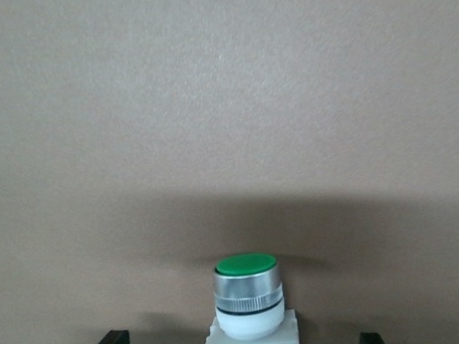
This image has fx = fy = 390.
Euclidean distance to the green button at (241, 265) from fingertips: 3.4 cm
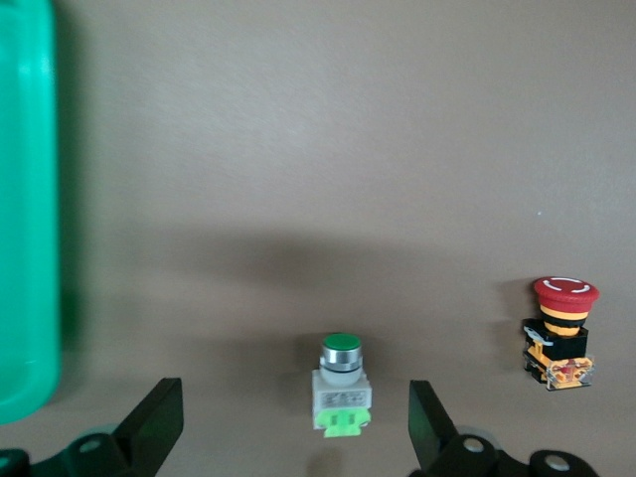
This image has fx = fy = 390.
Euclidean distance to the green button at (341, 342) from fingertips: 9.8 cm
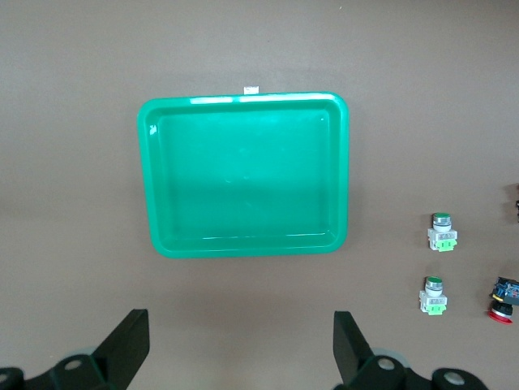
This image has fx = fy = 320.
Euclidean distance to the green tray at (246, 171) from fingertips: 38.8 cm
